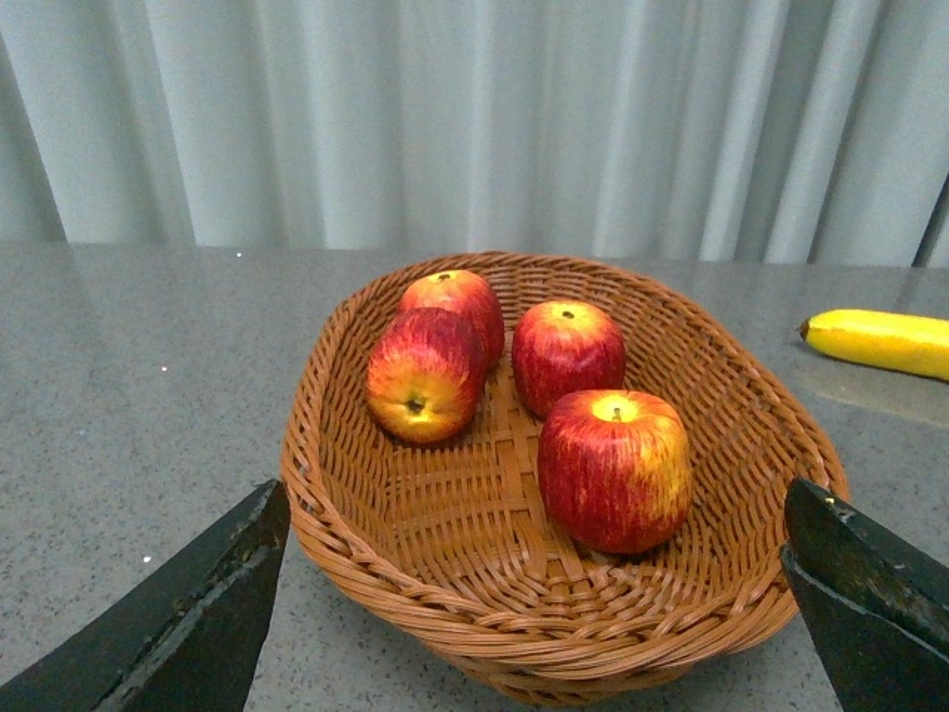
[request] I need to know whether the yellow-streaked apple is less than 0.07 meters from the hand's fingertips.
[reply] no
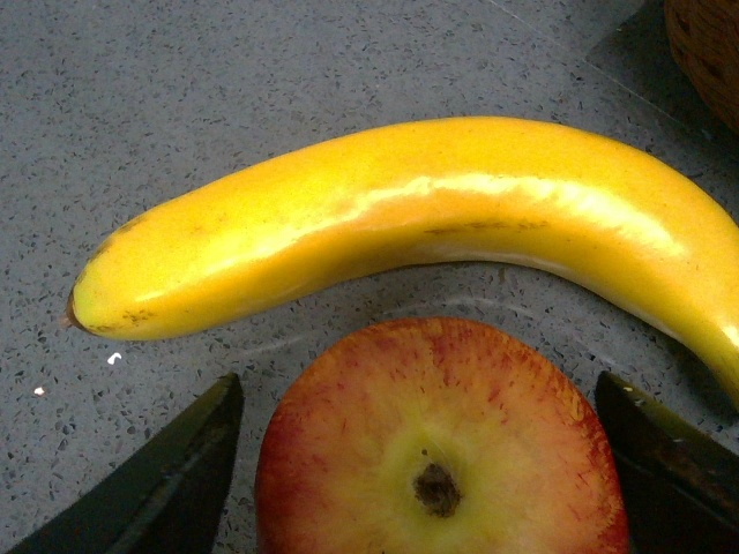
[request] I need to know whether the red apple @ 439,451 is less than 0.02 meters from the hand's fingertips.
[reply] no
